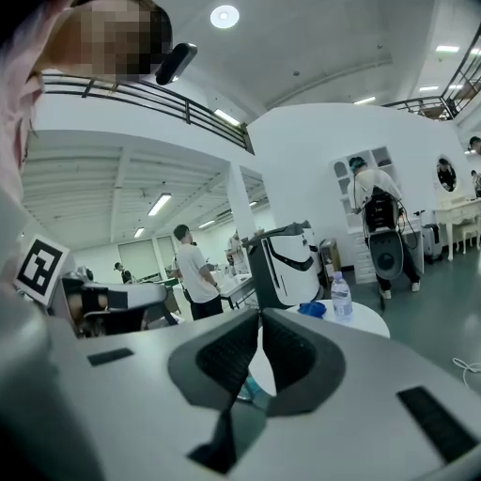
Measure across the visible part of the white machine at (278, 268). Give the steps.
Physical size ≈ 67.1 cm
Edge pixels: (253, 276), (311, 259)
Size in pixels = √((311 - 253)² + (276 - 259)²) = 60 px
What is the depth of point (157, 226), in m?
4.548
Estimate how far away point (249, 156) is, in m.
2.640
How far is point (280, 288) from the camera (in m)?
1.402
